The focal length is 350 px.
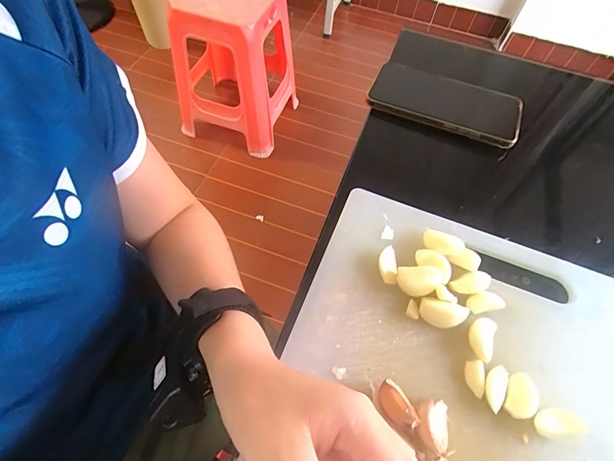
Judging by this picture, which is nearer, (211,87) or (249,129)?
(249,129)

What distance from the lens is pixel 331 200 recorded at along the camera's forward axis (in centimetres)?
126.2

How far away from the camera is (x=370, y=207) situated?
0.31m

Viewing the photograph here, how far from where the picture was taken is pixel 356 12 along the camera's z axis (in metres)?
1.89

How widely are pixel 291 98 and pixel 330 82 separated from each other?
0.26 meters

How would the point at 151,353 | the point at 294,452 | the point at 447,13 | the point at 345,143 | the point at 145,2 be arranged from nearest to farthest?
1. the point at 294,452
2. the point at 151,353
3. the point at 345,143
4. the point at 145,2
5. the point at 447,13

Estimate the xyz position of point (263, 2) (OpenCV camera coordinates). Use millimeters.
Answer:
(-132, -686, 1051)

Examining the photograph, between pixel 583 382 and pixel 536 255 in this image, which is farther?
pixel 536 255

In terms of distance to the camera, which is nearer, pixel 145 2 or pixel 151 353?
pixel 151 353

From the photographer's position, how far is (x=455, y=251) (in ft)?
0.91

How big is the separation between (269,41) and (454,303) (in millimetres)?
1682

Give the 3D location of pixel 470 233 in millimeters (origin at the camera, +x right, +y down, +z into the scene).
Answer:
(141, 3, 300)

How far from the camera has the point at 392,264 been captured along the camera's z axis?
0.27m

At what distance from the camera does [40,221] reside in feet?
0.62

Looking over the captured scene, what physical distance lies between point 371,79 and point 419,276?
5.282 feet

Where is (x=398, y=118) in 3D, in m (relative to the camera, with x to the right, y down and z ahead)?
(0.102, -0.124, 0.385)

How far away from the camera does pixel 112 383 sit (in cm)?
33.4

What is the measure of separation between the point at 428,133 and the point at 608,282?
0.695 ft

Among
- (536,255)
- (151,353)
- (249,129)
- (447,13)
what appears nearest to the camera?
(536,255)

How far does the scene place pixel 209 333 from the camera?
22.5 centimetres

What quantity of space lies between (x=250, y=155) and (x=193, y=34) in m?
0.45

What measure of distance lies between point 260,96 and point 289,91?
0.26 metres

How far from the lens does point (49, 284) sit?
0.20m
